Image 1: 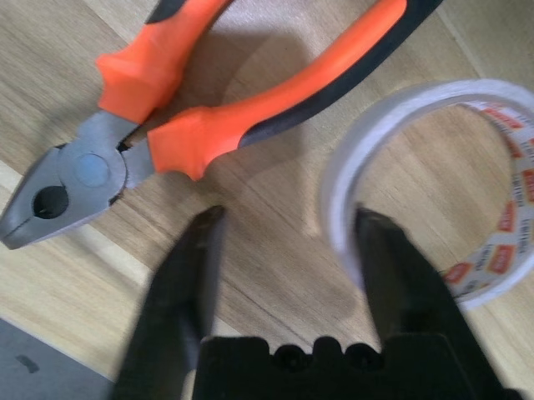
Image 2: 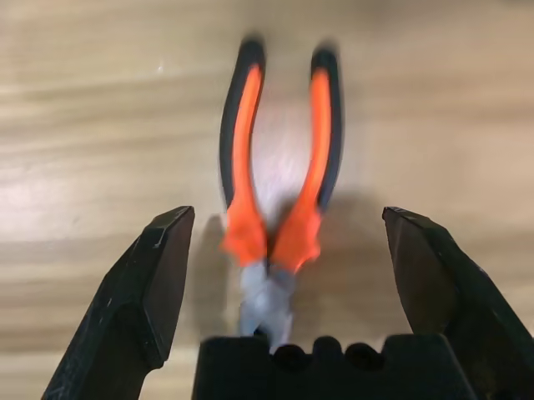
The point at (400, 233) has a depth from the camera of 11.3 cm.
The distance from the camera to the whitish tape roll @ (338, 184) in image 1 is 11.4 cm.
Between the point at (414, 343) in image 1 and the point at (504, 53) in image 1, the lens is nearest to the point at (414, 343) in image 1.
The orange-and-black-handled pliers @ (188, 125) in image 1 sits 9.7 cm from the camera.
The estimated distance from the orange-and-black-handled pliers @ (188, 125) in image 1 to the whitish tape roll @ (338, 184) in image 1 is 5.4 cm.
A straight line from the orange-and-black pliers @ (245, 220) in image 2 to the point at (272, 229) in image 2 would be 1.7 cm long.
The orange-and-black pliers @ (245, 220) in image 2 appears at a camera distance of 14.7 cm.
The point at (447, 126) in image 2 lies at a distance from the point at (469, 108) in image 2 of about 1.4 cm.
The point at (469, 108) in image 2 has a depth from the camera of 15.3 cm.
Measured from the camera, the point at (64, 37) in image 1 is 9.9 cm away.
